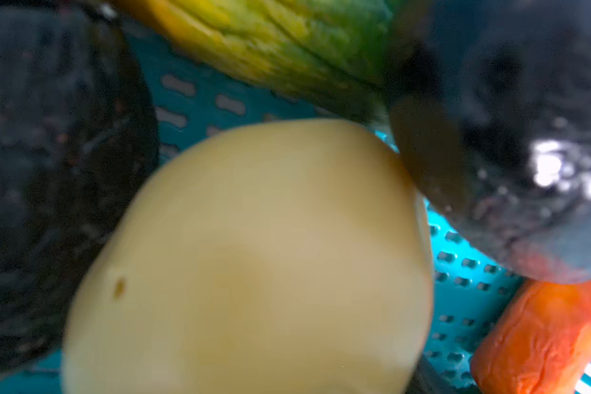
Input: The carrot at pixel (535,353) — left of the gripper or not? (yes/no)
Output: no
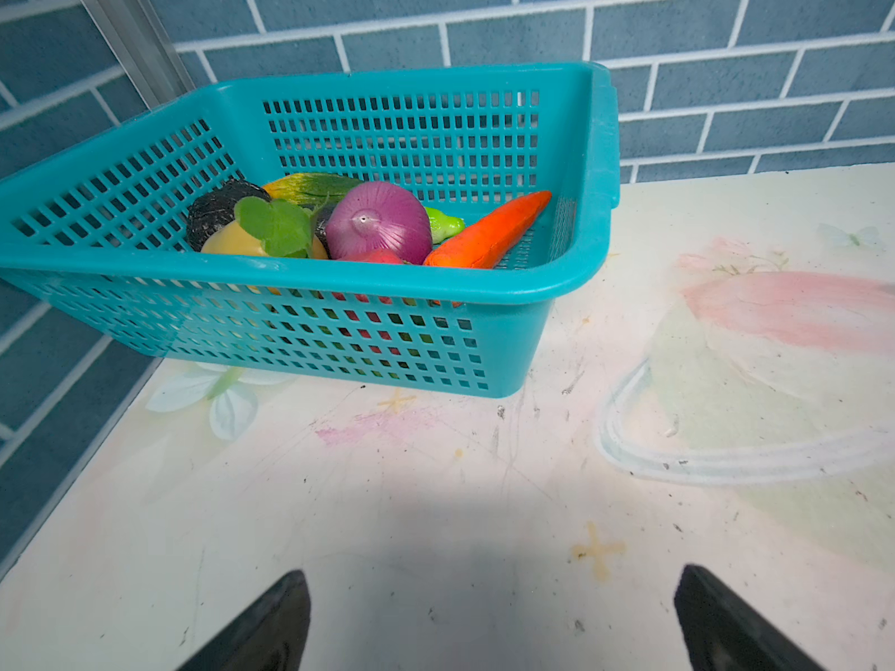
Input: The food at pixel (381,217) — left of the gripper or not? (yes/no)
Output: yes
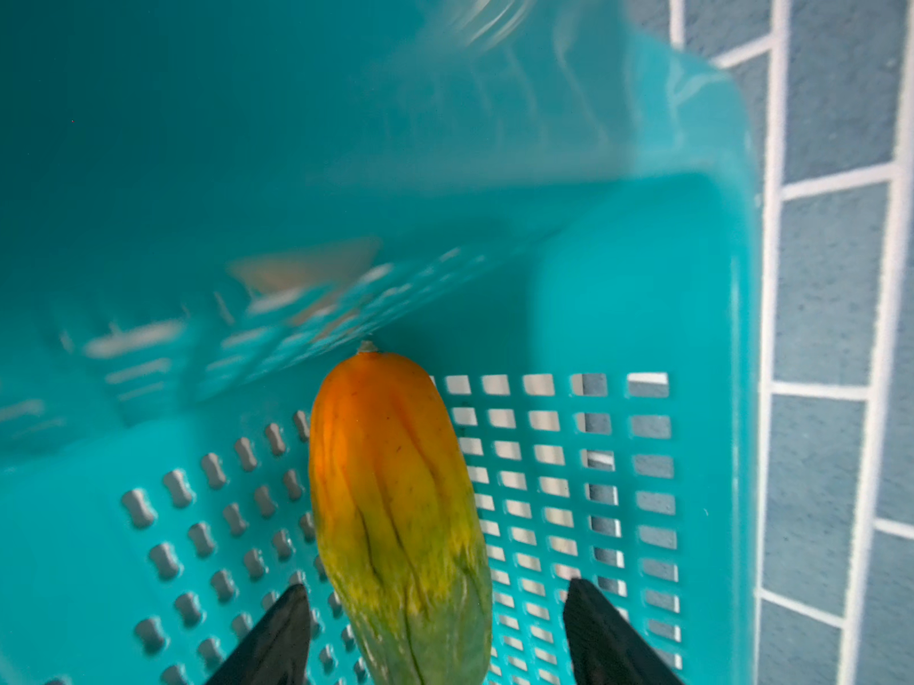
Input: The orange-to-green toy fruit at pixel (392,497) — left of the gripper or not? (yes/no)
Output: yes
